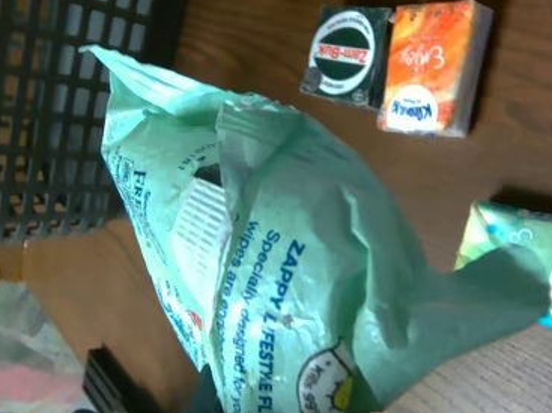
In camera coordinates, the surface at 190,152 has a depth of 88 millimeters.
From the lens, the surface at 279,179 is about 73 millimeters away.
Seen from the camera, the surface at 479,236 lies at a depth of 261 millimeters.
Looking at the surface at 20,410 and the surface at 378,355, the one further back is the surface at 20,410.
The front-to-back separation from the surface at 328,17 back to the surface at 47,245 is 450 millimeters.
